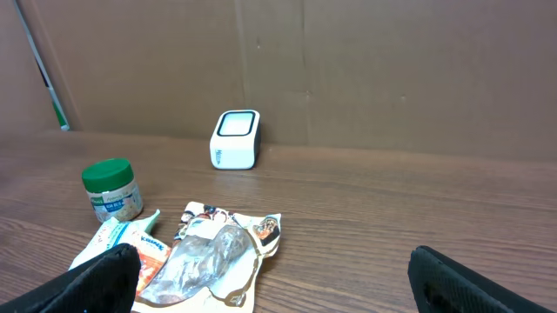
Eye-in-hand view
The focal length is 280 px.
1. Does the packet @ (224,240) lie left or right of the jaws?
left
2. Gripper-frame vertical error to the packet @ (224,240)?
16.2 cm down
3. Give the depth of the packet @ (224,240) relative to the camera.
33.8 cm
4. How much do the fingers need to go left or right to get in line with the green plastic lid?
24.1 cm to the left
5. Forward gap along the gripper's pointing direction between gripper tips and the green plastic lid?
28.1 cm
